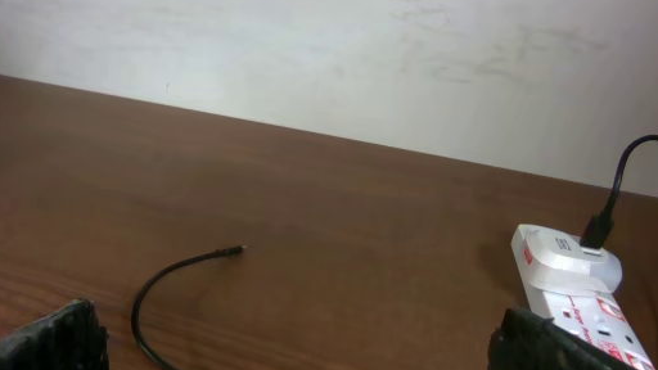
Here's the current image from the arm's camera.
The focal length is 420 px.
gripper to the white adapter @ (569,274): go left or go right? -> That's right.
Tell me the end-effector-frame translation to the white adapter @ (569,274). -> Move 0.210 m right, 0.138 m down and 0.192 m forward.
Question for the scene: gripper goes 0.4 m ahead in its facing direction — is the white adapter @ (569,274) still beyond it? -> Nope
